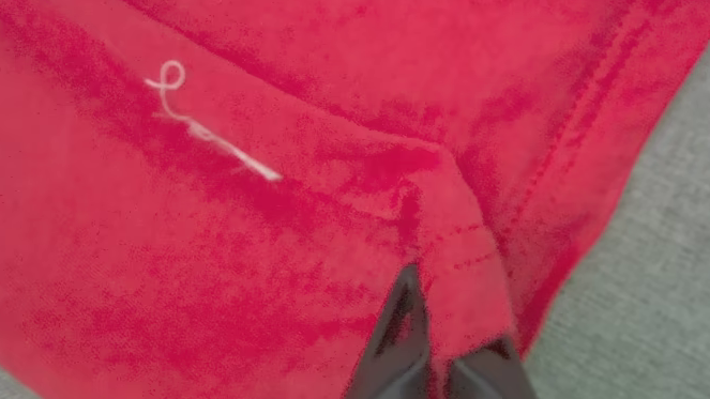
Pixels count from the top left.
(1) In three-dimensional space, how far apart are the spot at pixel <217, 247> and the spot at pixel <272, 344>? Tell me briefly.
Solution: ~2.5 cm
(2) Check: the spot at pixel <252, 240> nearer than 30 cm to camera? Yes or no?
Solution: yes
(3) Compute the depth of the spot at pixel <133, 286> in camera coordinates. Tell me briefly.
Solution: Estimated at 12.3 cm.
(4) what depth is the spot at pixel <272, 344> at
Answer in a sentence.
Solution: That's 11.3 cm.
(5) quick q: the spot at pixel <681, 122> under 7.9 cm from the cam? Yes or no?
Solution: no
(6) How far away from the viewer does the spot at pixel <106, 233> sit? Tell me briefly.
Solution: Depth: 12.7 cm.
